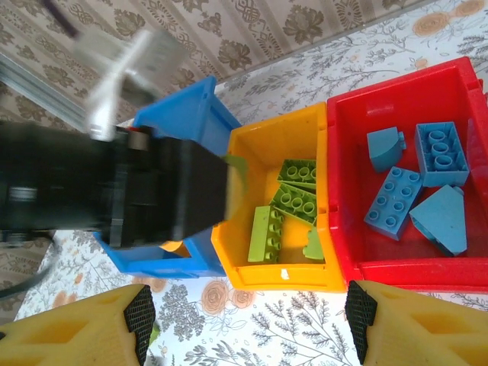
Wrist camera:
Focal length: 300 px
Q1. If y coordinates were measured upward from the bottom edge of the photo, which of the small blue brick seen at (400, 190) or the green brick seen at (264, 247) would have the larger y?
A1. The small blue brick.

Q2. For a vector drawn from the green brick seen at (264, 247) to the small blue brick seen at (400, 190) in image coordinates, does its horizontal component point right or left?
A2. Right.

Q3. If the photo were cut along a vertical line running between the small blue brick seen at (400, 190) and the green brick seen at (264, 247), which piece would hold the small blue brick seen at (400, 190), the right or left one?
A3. Right.

